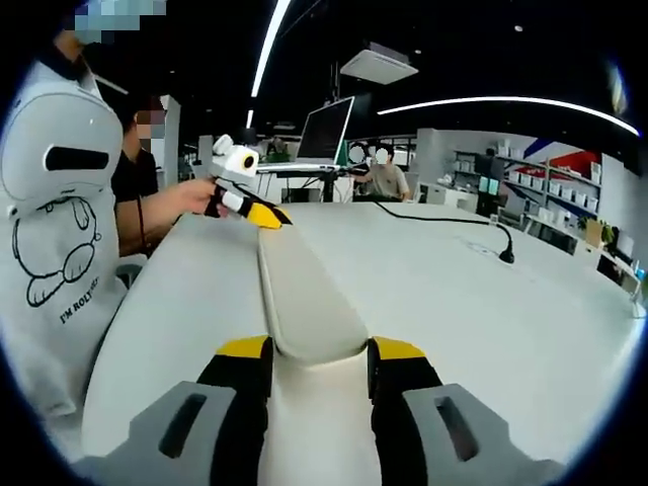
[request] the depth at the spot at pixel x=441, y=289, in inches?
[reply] The distance between the lens and the spot at pixel x=441, y=289 is 8.9 in.
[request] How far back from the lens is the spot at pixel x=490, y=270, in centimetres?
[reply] The estimated depth of the spot at pixel x=490, y=270 from the camera is 27.1 cm.
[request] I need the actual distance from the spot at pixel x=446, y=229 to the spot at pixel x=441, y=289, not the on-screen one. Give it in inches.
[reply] The 3D distance between the spot at pixel x=446, y=229 and the spot at pixel x=441, y=289 comes to 13.6 in.
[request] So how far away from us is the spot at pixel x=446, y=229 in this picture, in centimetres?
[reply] Looking through the camera, the spot at pixel x=446, y=229 is about 50.2 cm away.
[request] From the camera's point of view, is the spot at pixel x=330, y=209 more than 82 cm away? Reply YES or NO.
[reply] NO
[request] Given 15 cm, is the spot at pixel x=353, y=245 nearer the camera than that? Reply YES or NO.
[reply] NO
